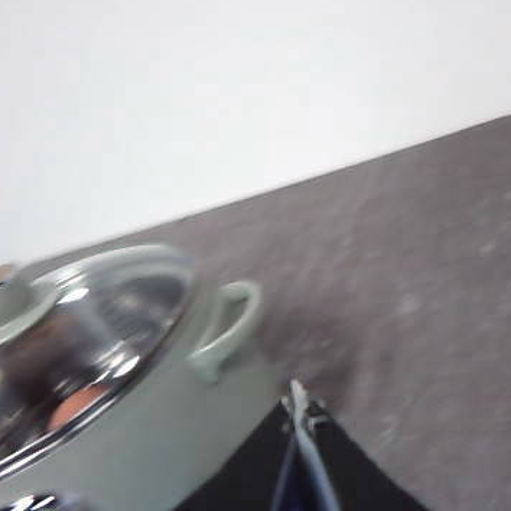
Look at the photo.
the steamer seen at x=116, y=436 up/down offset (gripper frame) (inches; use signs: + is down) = 4.8
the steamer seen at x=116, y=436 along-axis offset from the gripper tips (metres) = 0.172
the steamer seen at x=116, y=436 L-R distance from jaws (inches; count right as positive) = -3.7
